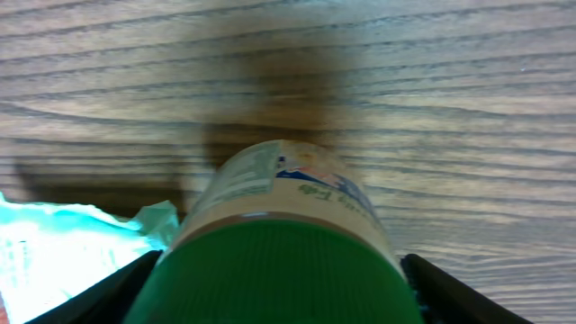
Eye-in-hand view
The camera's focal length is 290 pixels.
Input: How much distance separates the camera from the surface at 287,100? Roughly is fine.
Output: 11 centimetres or so.
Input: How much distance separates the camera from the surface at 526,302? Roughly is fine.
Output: 14 centimetres or so.
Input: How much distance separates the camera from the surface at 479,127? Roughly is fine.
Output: 11 centimetres or so.
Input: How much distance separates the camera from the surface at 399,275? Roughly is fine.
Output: 7 centimetres or so.
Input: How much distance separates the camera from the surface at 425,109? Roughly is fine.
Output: 11 centimetres or so.
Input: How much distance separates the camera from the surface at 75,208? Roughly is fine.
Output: 10 centimetres or so.
